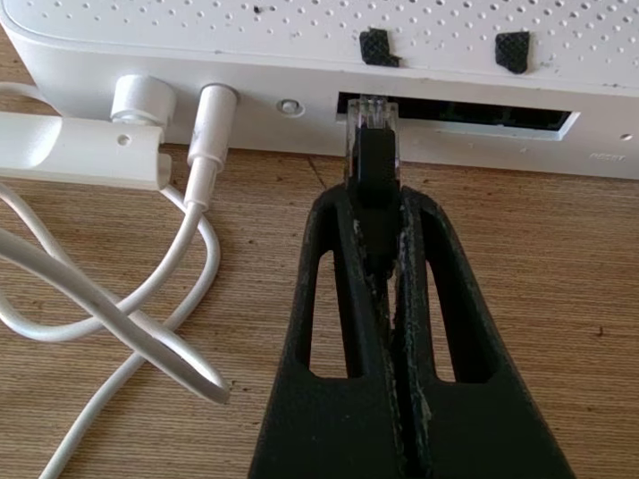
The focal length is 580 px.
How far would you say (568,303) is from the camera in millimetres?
141

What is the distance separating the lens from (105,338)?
0.13 metres

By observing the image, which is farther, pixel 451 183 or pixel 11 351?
pixel 451 183

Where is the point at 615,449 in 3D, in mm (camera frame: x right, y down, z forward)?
(65, 46, 127)

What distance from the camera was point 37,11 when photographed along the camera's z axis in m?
0.12

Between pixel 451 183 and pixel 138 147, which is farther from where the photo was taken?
pixel 451 183

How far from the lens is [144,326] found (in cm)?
12.6

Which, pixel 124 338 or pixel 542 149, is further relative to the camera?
pixel 542 149

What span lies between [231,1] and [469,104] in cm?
6.0

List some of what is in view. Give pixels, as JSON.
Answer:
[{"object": "cable", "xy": [373, 167]}]

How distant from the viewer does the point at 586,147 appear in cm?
14.3

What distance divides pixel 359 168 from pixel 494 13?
5.0cm

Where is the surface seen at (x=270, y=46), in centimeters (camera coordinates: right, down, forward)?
(-1.1, -4.2, 12.4)

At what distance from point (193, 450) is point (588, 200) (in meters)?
0.12

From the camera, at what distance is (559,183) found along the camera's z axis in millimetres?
155

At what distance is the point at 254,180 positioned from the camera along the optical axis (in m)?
0.15

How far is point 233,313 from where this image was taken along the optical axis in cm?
13.4

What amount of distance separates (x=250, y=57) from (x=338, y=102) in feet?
0.07
